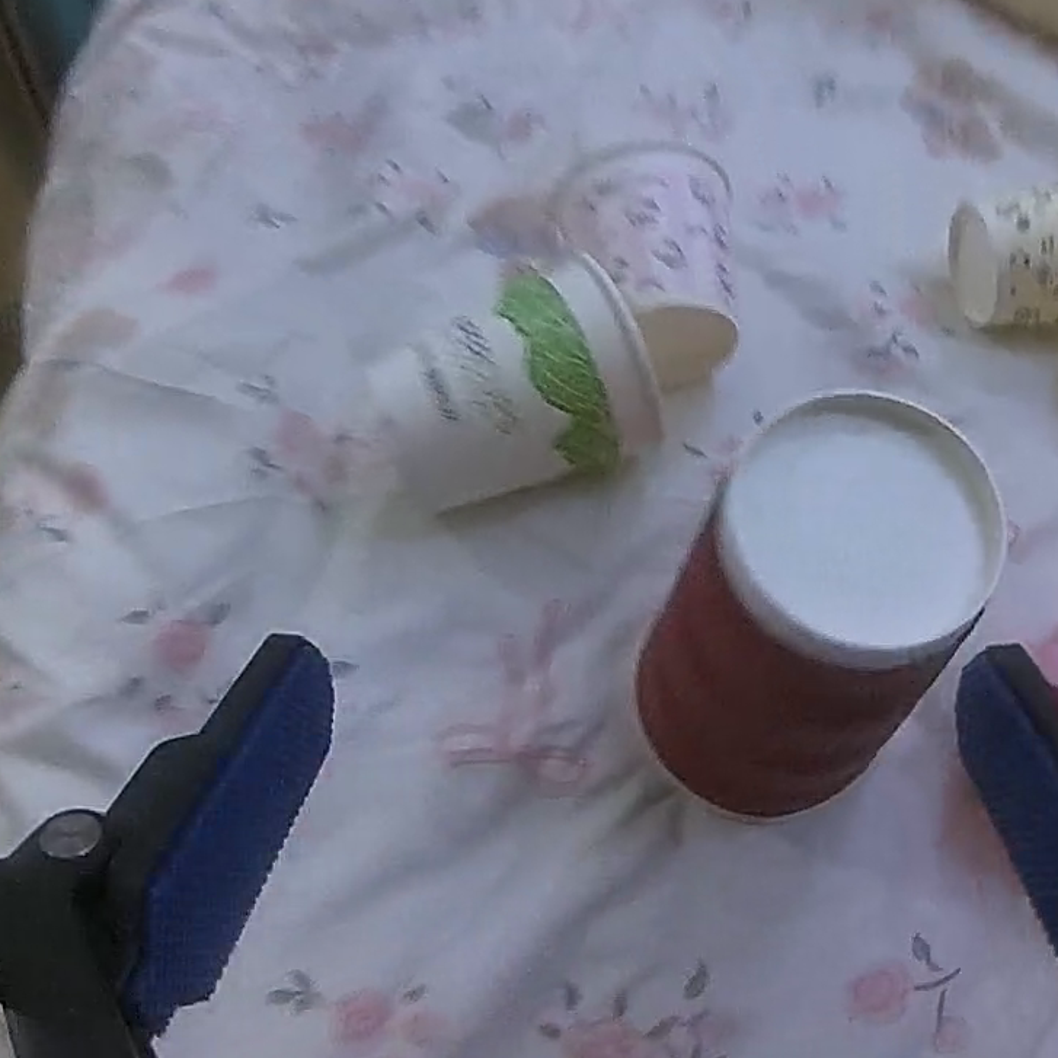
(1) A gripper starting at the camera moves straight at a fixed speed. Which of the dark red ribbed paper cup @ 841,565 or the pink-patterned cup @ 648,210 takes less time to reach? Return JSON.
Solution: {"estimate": "the dark red ribbed paper cup"}
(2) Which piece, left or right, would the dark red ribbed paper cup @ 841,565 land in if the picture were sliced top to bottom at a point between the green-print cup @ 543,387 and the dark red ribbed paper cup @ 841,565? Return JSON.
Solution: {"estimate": "right"}
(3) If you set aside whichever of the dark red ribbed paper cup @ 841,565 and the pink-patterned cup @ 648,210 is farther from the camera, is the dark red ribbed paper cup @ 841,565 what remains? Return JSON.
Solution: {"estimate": "yes"}
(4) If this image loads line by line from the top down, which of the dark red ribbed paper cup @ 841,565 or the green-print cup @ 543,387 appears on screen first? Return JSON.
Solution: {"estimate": "the green-print cup"}
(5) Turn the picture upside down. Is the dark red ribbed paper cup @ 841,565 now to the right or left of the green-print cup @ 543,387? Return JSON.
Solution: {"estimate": "left"}
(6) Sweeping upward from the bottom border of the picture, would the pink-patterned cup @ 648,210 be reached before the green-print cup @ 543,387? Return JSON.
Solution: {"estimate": "no"}
